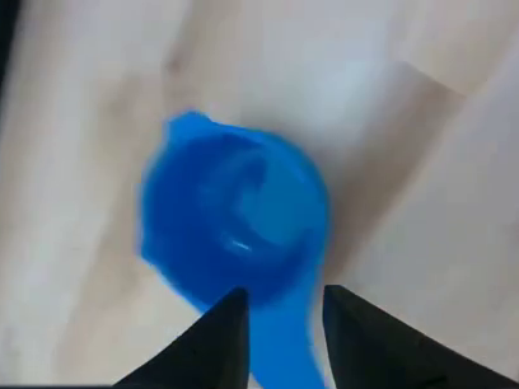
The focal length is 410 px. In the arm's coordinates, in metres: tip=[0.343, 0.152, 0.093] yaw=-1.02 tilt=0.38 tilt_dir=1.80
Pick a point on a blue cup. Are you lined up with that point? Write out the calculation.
Blue cup: at (237, 229)
Where the gripper would land: (341, 228)
Gap right in the picture ≈ -0.051 m
Gap up in the picture ≈ -0.003 m
Picture right, in the arm's axes = (cos(yaw), sin(yaw)) = (cos(-1.02), sin(-1.02)) = (0.523, -0.852)
Picture up, in the arm's axes = (-sin(yaw), cos(yaw)) = (0.852, 0.523)
Move = gap right × picture right + gap up × picture up = -0.051 × (0.523, -0.852) + (-0.003) × (0.852, 0.523) = (-0.029, 0.042) m
New position = tip + move = (0.343, 0.152) + (-0.029, 0.042) = (0.314, 0.194) m
Length of the move = √((-0.029)² + 0.042²) = 0.051 m
Lined up (within 0.02 m)? 0.051 ≥ 0.02, so no
